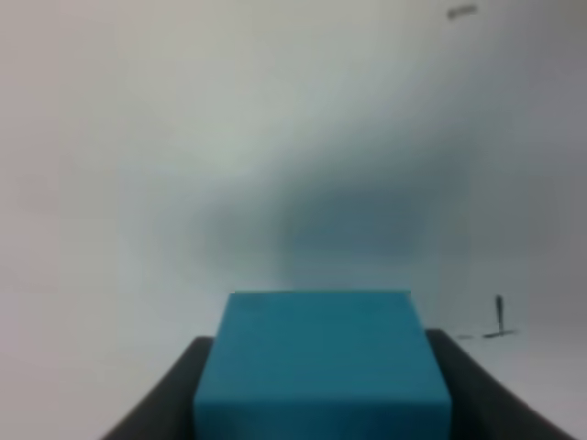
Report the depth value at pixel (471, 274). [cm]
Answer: 17
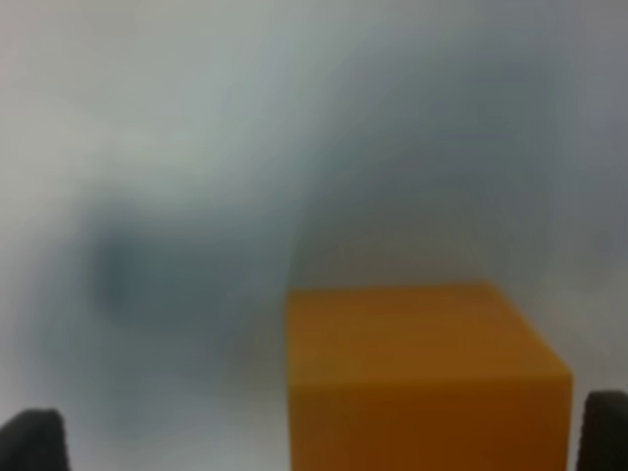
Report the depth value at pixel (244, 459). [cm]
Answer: 16
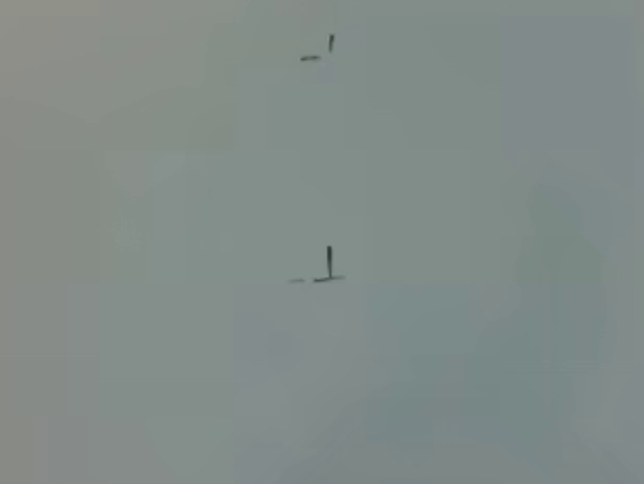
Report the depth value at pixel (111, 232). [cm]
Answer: 41
